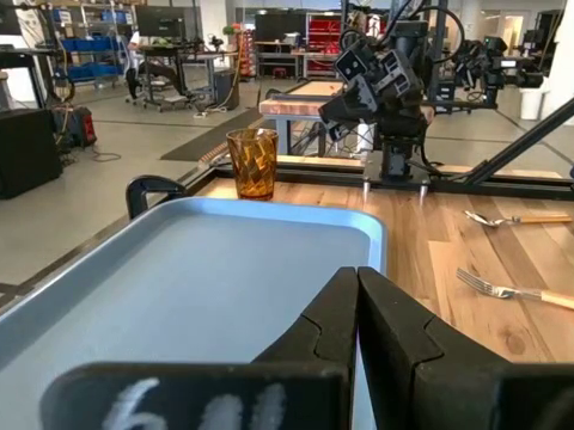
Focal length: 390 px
Query: Need depth of point <444, 200> from the camera. (Unit: cm)
Result: 68.3 centimetres, roughly.
Query: Assess if point <123, 158> is at a larger distance from the camera than point <317, 207>. (Y/N)
Result: Y.
Query: What's the distance to point <177, 94> from the camera position in cm?
Result: I'd say 611.6 centimetres.
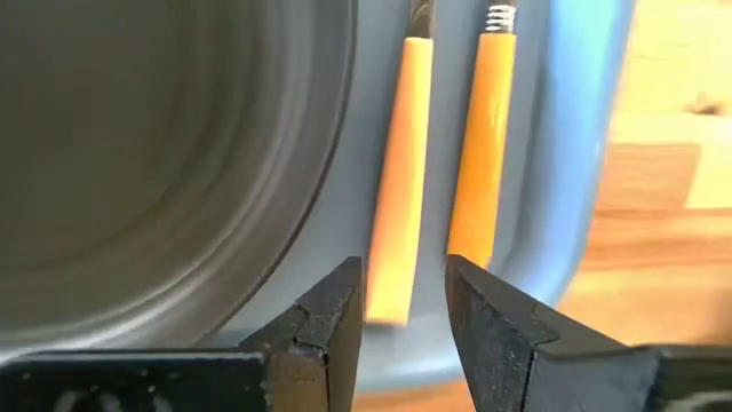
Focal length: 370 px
Query: Need depth of point <476, 213> from the camera. (Unit: cm)
Result: 15.5 centimetres, roughly.
Query: Assess if point <414, 349> is at a larger distance from the camera than point <268, 111>. (Y/N)
Result: Y.
Query: What's the distance to point <240, 208> from the camera position in cm?
Result: I'd say 14.1 centimetres.
